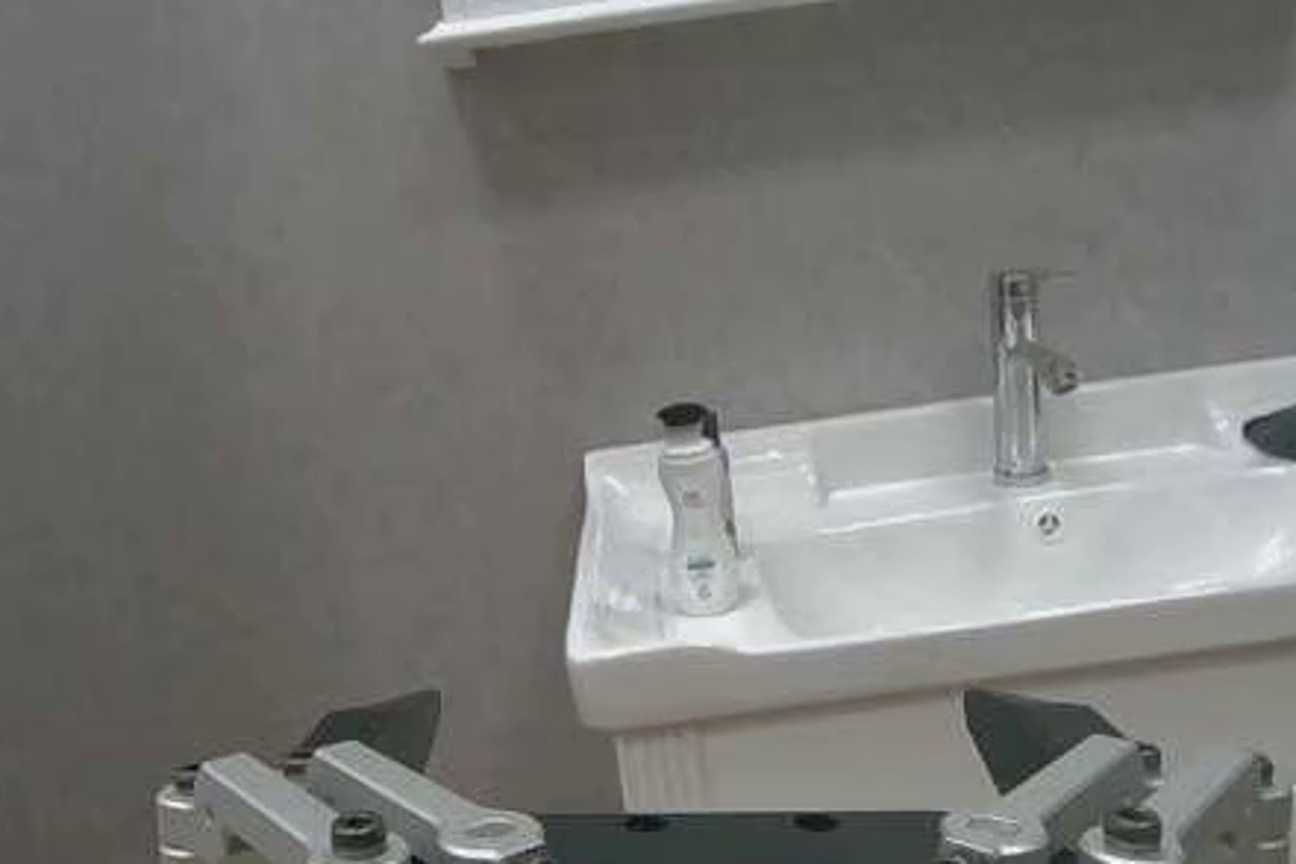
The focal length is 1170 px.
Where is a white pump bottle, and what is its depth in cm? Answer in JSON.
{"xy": [700, 515], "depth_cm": 78.7}
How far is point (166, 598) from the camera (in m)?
1.111
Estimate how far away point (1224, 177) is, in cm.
106.8
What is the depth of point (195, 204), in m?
1.043
